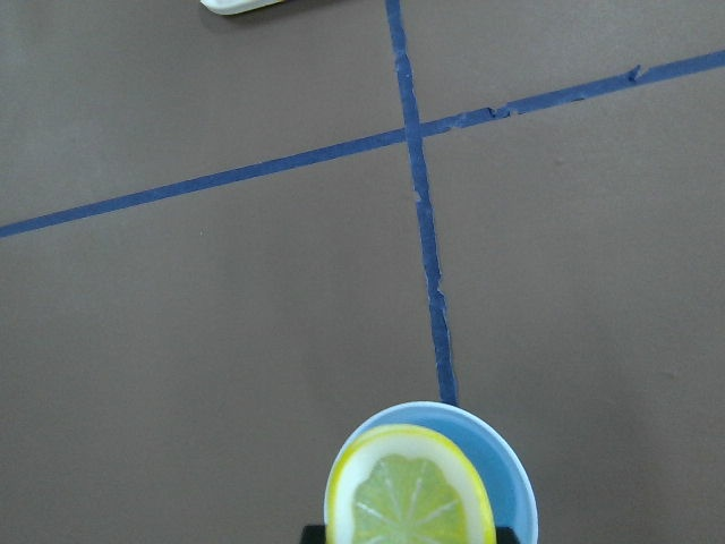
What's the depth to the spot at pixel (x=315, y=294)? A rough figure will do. About 317 mm.
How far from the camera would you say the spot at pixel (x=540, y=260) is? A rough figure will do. About 285 mm.
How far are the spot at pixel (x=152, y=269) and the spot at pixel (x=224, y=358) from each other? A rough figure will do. About 87 mm.
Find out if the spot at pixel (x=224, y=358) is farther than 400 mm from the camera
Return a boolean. False
